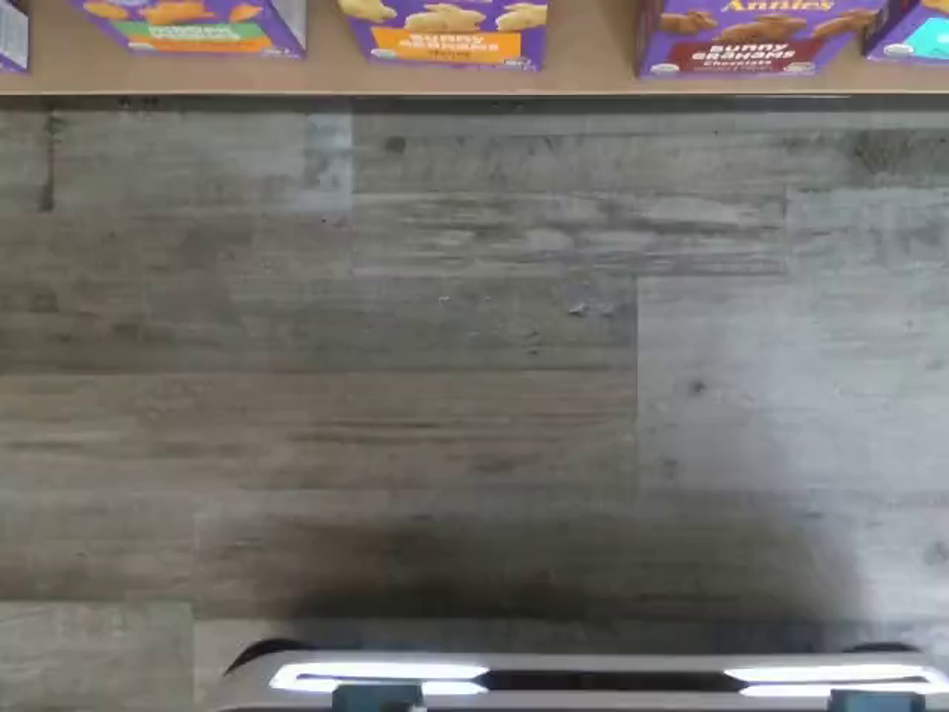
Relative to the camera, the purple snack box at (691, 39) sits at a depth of 24.2 in.
